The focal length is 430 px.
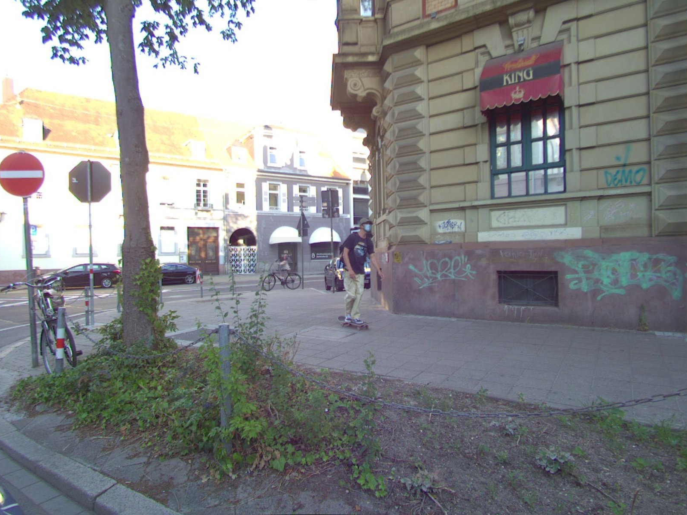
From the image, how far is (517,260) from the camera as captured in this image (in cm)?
711

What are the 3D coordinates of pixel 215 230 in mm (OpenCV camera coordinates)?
(-10053, -2094, 33021)

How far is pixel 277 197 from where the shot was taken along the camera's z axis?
36.3m

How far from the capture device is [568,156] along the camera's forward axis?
22.7 feet

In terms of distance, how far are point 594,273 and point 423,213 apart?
280 centimetres

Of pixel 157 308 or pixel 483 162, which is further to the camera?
pixel 483 162

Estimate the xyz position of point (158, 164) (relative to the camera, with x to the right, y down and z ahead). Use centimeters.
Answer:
(-1345, -655, 3020)

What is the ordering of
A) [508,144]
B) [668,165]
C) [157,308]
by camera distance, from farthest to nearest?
1. [508,144]
2. [668,165]
3. [157,308]

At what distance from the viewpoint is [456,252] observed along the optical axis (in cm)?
761

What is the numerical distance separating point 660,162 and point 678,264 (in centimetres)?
138

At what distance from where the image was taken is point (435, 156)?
7.98 m

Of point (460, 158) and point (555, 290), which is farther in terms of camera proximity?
point (460, 158)

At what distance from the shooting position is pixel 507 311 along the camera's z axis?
7.19m

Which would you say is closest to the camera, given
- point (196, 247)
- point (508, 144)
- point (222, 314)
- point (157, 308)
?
point (157, 308)

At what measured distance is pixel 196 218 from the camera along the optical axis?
104 feet

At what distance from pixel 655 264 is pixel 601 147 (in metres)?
1.79

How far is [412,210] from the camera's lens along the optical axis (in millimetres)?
8004

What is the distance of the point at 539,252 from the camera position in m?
6.94

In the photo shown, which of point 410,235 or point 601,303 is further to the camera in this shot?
point 410,235

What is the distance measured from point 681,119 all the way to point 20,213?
3110 cm

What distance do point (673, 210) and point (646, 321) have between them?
59.4 inches

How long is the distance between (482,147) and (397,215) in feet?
6.17

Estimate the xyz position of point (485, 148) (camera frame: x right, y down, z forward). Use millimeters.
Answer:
(2402, -1805, 7460)
